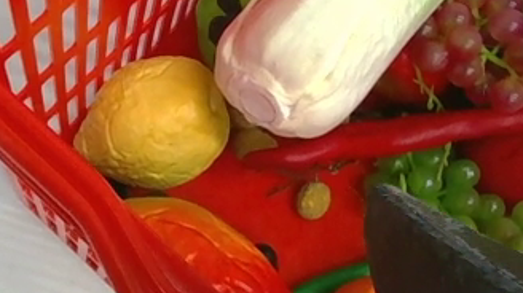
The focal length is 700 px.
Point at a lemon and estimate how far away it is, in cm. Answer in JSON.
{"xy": [152, 137], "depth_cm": 35.8}
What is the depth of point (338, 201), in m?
0.426
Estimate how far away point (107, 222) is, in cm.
16.2
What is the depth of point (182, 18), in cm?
41.7
